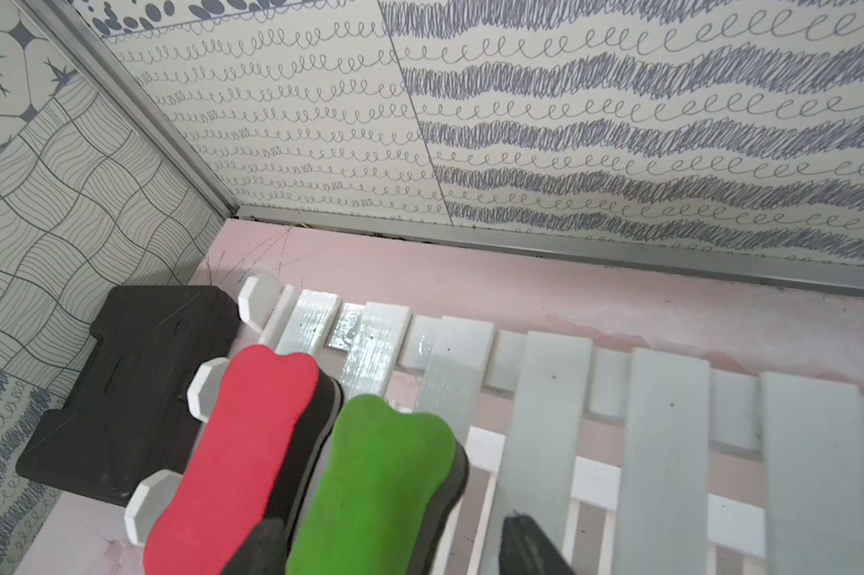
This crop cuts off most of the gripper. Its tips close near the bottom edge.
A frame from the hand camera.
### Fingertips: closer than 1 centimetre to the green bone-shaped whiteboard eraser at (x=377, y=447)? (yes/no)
no

